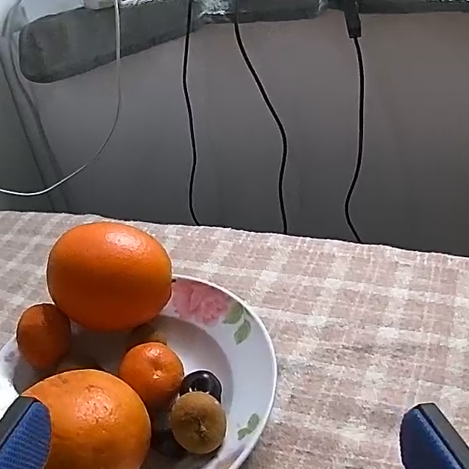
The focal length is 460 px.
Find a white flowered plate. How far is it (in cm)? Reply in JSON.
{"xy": [209, 327], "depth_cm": 27.8}
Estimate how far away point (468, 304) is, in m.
0.281
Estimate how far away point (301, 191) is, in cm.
49.2
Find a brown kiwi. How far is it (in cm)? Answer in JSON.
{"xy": [196, 414], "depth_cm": 20.5}
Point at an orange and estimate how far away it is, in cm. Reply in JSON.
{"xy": [101, 425], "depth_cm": 18.6}
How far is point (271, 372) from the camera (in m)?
0.229
